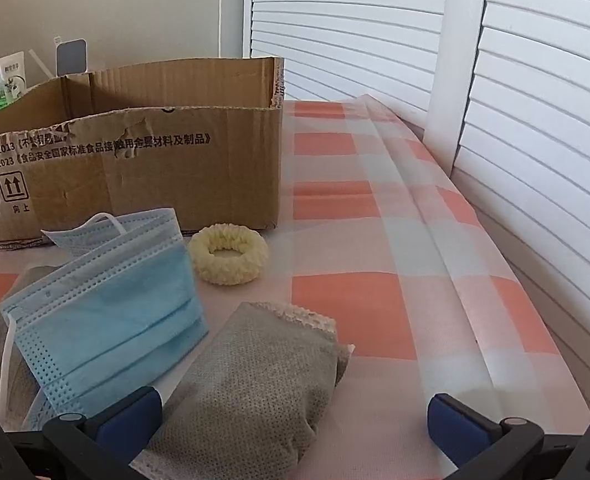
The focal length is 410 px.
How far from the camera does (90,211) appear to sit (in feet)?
0.743

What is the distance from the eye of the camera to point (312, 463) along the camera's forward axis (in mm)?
125

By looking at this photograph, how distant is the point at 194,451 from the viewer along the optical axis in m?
0.119

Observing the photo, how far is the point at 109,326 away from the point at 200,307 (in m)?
0.044

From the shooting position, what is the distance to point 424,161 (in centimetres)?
35.3

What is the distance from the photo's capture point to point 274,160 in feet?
0.723

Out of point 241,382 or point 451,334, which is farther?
point 451,334

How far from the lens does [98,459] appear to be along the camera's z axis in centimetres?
6.3

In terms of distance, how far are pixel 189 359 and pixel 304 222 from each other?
12.0 cm

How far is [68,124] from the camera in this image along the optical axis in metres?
0.195

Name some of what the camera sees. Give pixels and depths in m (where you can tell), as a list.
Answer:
- blue face mask [111, 307]: 0.151 m
- cream scrunchie [227, 254]
- grey sachet [249, 401]: 0.129 m

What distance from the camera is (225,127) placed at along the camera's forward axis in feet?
0.678

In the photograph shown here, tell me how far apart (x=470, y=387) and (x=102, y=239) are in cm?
17.4

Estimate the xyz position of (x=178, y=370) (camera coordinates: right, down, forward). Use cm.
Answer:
(-4.8, 5.3, 15.9)

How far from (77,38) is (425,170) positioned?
0.932 m

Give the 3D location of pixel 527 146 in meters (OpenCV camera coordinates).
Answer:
(0.197, -0.086, 0.309)

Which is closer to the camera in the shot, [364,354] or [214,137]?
[364,354]

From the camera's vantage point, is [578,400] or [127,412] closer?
[127,412]
